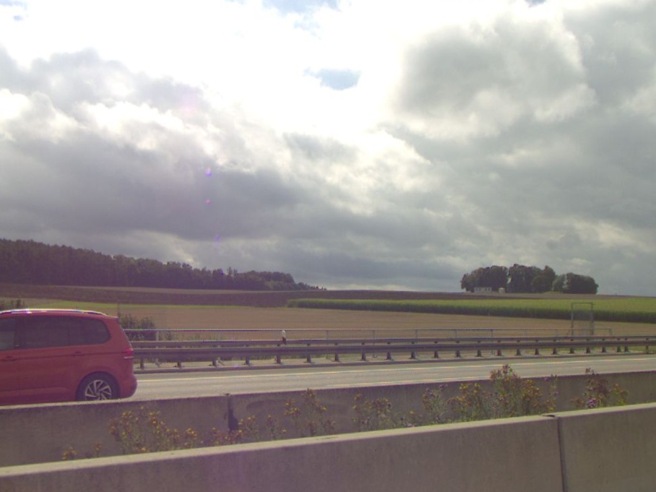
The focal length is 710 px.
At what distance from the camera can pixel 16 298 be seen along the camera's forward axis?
1808 inches

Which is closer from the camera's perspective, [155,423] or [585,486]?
[155,423]

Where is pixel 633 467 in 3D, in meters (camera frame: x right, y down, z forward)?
(2.01, 1.43, 5.01)

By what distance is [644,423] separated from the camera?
5.17m

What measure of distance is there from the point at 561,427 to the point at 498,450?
57 cm

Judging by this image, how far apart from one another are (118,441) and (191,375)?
7.11 m

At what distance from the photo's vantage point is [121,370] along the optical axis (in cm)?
1104

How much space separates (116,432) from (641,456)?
3.60 m

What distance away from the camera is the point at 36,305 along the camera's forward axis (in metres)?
47.1

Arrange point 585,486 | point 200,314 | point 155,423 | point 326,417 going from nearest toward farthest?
1. point 155,423
2. point 585,486
3. point 326,417
4. point 200,314

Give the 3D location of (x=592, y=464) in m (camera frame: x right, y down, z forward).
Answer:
(1.64, 1.32, 4.66)

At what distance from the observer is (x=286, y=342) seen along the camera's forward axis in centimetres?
2537

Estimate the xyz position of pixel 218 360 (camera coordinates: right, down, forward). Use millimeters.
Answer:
(-1942, 1927, 12274)

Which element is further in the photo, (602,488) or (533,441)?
(602,488)

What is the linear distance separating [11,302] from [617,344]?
3638 centimetres

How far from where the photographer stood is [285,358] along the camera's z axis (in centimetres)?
2491

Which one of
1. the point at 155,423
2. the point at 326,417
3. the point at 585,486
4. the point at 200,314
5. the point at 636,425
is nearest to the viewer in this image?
the point at 155,423

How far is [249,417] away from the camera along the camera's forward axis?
5.43m

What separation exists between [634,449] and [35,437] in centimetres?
409

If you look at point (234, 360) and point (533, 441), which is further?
point (234, 360)

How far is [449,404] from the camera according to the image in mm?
6651

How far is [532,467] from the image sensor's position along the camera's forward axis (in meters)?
4.37

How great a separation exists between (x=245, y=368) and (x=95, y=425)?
25.6 feet
